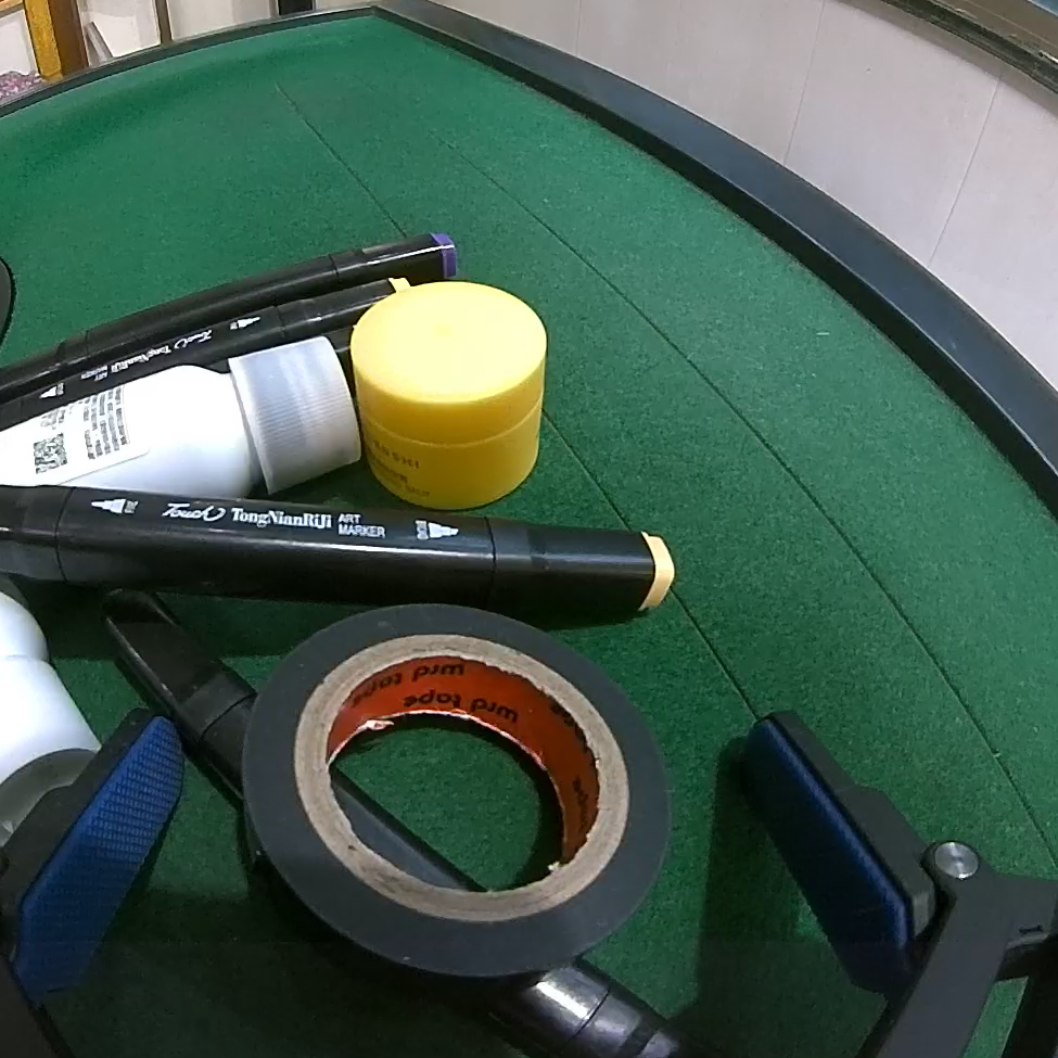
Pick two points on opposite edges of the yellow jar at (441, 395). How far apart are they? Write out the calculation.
Actual size ≈ 3.7 cm
Opposite edges: (356, 394), (544, 397)
Size in pixels = √((544 - 356)² + (397 - 394)²) = 188 px
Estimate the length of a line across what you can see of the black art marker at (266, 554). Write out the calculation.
Actual size ≈ 1.6 cm
Opposite edges: (264, 598), (270, 501)
Size in pixels = √((270 - 264)² + (598 - 501)²) = 97 px
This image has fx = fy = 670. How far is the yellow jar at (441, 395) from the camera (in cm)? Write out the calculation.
Depth = focal length · actual size / size in pixels = 670 · 3.7 / 188 = 13.2 cm
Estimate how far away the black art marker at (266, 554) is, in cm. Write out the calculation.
Depth = focal length · actual size / size in pixels = 670 · 1.6 / 97 = 11.1 cm
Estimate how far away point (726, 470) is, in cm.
15.2
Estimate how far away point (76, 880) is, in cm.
6.9
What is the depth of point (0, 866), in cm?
6.1
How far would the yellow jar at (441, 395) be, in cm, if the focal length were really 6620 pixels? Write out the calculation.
Depth = focal length · actual size / size in pixels = 6620 · 3.7 / 188 = 130.3 cm
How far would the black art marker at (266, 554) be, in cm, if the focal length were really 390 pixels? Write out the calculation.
Depth = focal length · actual size / size in pixels = 390 · 1.6 / 97 = 6.4 cm
